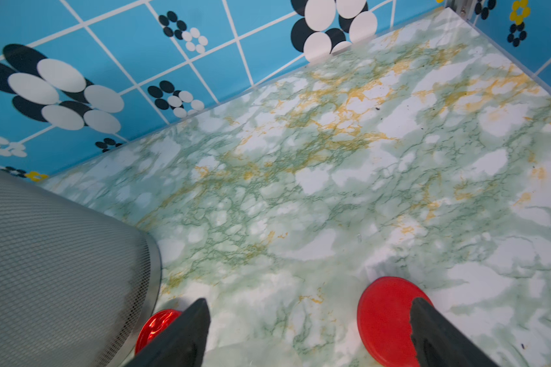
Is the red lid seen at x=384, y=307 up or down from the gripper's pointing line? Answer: Down.
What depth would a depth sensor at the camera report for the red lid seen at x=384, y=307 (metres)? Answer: ~0.204 metres.
